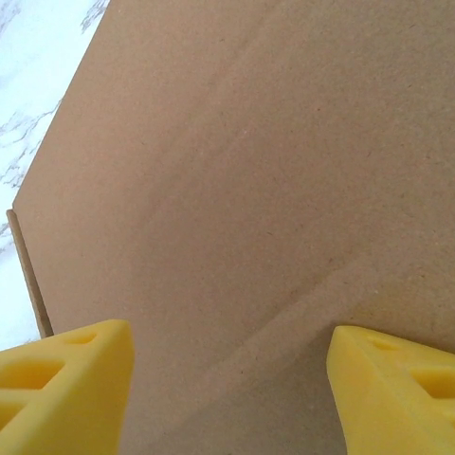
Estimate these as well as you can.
How far is the paper box at 309,171 displaced sideways from the gripper fingers?
right: 1.9 centimetres
What's the forward offset of the paper box at 309,171 from the fingertips along the tool axis?
~2.5 centimetres
Going by the picture from the wrist, should the gripper shift up or shift down to point at the paper box at 309,171?
up
